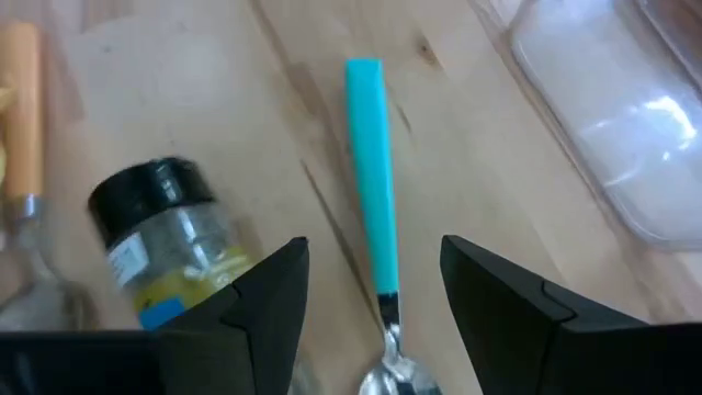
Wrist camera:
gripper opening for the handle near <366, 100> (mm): 16
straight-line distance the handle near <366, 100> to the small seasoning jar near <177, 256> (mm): 105
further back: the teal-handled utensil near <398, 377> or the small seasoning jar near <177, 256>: teal-handled utensil
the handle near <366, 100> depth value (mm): 168
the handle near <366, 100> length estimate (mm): 108
